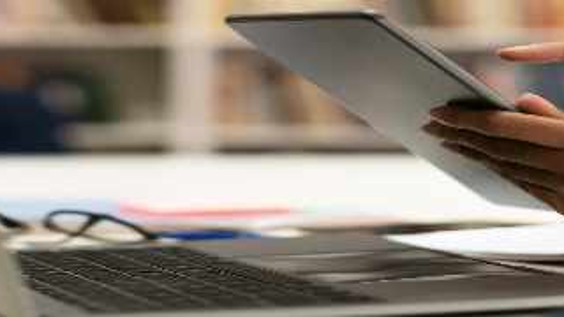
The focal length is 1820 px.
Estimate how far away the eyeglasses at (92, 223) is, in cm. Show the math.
Endpoints: (44, 228), (155, 232)
Actual size ~ 8.7 cm
Apparent size = sqrt((155 - 44)**2 + (232 - 228)**2) = 111 px
Distance from the camera = focal length * actual size / apparent size = 1820 * 8.7 / 111 = 142.6 cm
